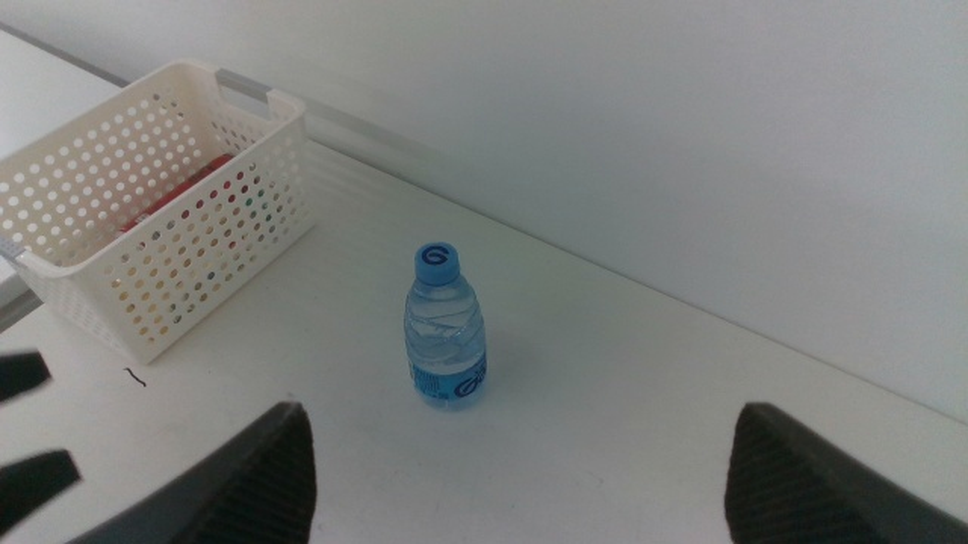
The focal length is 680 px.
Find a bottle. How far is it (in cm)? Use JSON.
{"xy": [442, 316], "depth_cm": 51.0}
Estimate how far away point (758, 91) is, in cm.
50.4
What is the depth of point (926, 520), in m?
0.079
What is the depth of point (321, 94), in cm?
79.9
